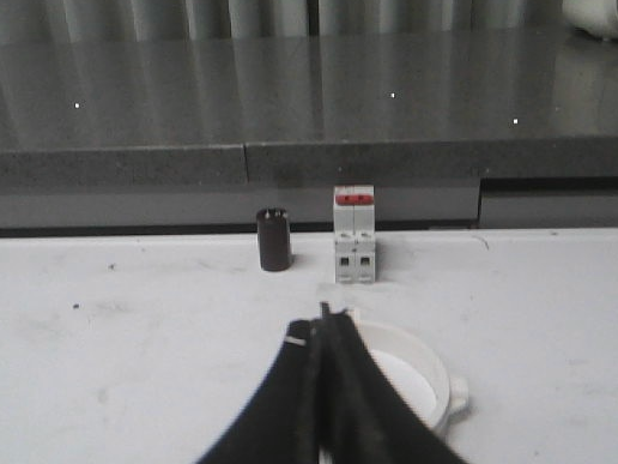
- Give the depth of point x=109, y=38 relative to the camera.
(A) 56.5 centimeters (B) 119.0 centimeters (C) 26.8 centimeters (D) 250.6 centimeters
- (B) 119.0 centimeters
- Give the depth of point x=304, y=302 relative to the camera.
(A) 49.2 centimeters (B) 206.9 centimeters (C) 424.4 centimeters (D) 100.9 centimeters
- (A) 49.2 centimeters
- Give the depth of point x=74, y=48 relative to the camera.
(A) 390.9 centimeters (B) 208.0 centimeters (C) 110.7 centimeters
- (C) 110.7 centimeters
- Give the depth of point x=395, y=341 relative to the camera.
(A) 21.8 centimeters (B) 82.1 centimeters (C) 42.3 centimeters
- (C) 42.3 centimeters
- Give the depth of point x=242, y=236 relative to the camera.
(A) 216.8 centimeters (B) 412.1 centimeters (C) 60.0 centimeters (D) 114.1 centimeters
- (C) 60.0 centimeters
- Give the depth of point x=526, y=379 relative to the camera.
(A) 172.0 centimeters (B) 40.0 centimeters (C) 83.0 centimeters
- (B) 40.0 centimeters
